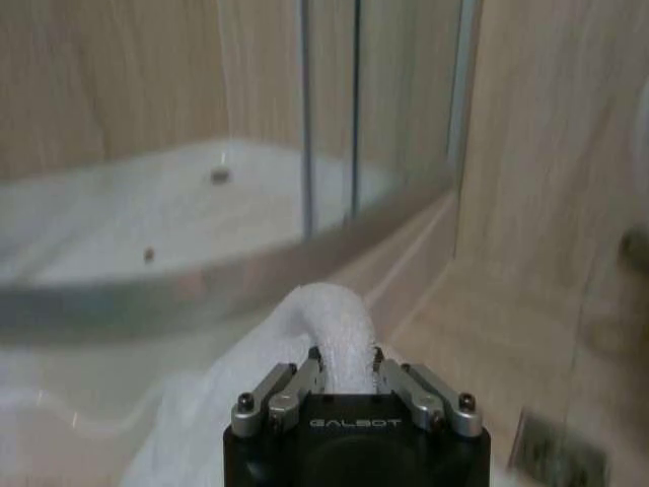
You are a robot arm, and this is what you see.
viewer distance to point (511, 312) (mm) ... 661
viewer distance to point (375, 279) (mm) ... 543
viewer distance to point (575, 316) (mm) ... 653
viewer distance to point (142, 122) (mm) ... 1023
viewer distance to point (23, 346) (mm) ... 372
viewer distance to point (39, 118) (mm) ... 836
